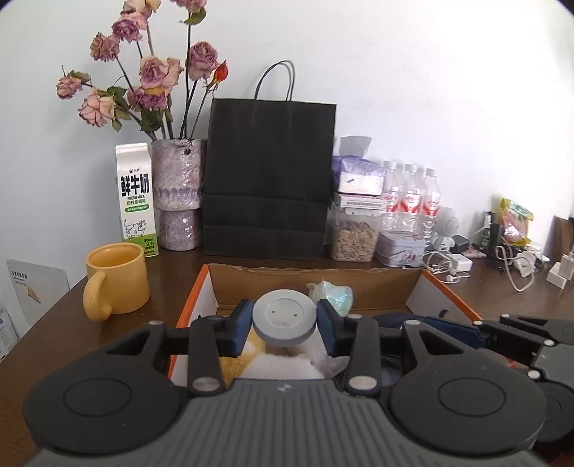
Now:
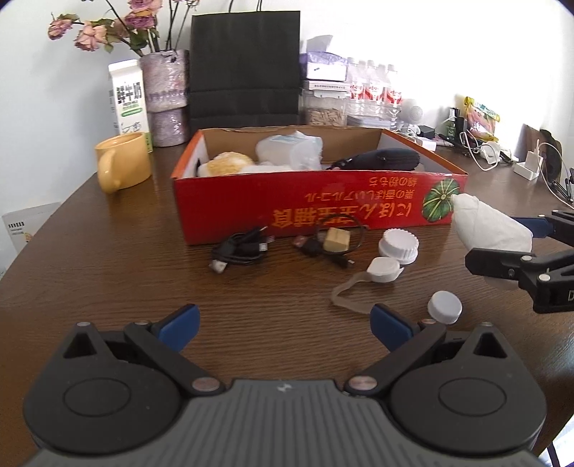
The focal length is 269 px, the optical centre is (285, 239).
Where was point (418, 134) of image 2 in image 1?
[452, 247]
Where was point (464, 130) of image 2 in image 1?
[499, 240]
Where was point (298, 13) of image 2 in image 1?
[334, 107]
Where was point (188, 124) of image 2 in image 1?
[200, 229]
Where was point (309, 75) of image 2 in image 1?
[341, 189]
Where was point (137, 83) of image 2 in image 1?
[145, 175]
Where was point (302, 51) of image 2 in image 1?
[335, 152]
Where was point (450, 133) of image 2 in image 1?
[484, 242]
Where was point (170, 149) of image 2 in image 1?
[179, 255]
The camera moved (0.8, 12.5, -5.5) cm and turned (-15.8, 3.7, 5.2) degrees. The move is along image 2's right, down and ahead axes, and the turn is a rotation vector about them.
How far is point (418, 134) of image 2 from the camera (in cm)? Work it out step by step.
Same point in image 1: (452, 247)
Lens distortion: too large to triangulate
Estimated depth ≈ 71.7 cm
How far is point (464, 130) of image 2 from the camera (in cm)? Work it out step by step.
Same point in image 1: (499, 240)
Lens distortion: too large to triangulate
Estimated depth ≈ 69.6 cm
